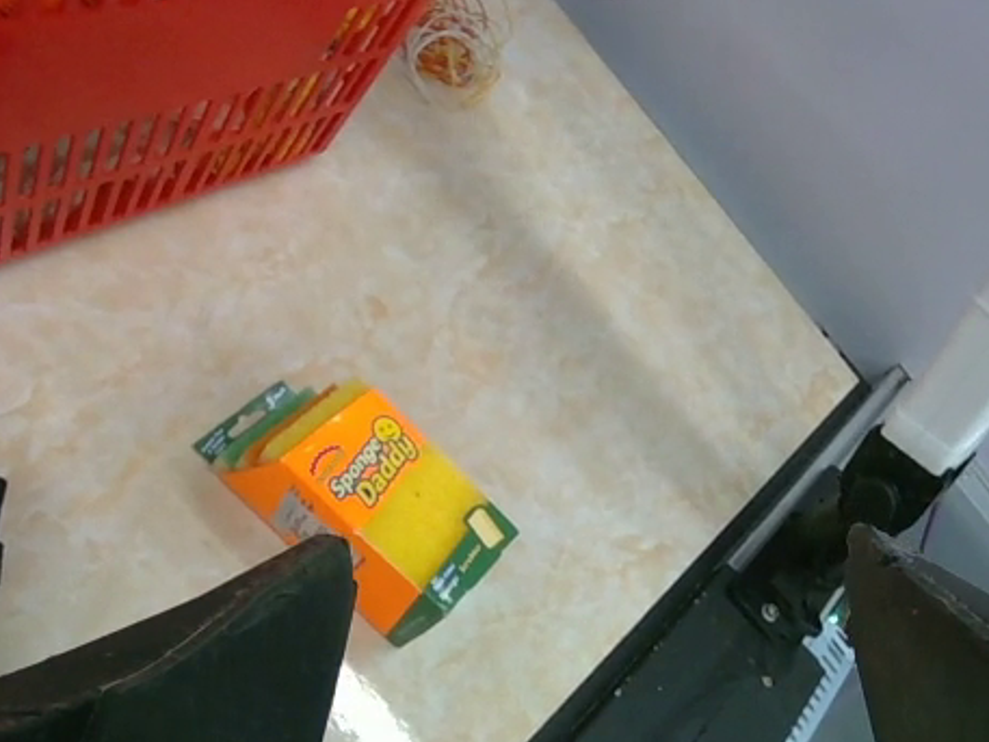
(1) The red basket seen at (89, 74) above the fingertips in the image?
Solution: Yes.
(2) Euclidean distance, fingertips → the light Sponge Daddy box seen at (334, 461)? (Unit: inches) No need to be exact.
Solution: I'd put it at 12 in.
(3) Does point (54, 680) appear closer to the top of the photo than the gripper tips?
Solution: No.
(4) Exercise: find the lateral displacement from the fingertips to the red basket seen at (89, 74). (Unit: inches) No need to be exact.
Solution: About 8 in to the left, I think.
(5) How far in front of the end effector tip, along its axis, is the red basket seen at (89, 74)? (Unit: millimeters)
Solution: Looks like 260 mm.
